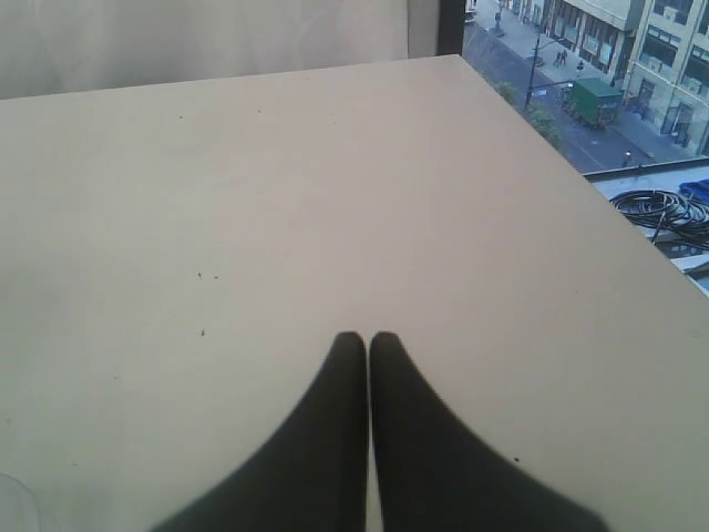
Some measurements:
Q: What's the distance from my viewpoint to pixel <672, 421>? Round it.
A: Close to 12 inches.
Q: Need depth of pixel <198, 257> from the camera. Round it.
A: Around 17 inches.
Q: Quick one: pixel <409, 96> or pixel <127, 185>, which is farther out from the camera?
A: It's pixel <409, 96>.
Q: Is pixel <691, 57> at a shallower depth than pixel <694, 347>?
A: nope
Q: Can you tell how far pixel <155, 246> is from the camera? Round it.
A: 17 inches from the camera.
Q: how far between pixel <691, 57> and pixel <155, 246>
Round it.
A: Roughly 72 inches in a straight line.
Q: Based on this photo, what's the distance between pixel <127, 185> and pixel <409, 96>? Round it.
A: I get 14 inches.
